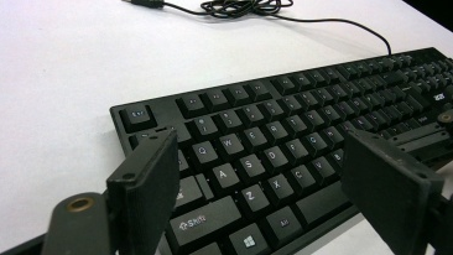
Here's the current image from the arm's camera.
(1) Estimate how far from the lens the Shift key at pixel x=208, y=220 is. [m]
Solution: 0.140 m.
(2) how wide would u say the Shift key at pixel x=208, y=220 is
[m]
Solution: 0.016 m.
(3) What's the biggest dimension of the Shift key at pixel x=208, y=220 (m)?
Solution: 0.038 m.
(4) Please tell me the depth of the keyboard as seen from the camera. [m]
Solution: 0.193 m.
